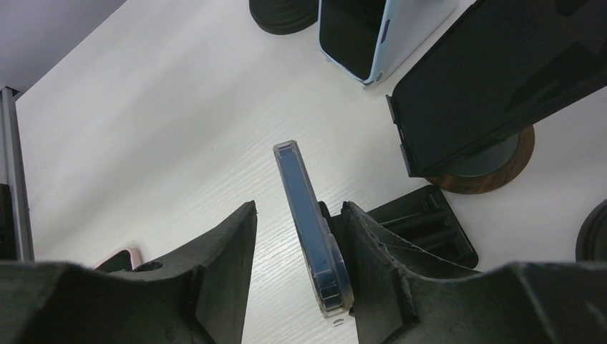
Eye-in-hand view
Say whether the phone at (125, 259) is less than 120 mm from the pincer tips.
No

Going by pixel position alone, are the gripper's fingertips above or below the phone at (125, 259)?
Above

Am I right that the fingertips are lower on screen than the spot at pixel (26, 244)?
No

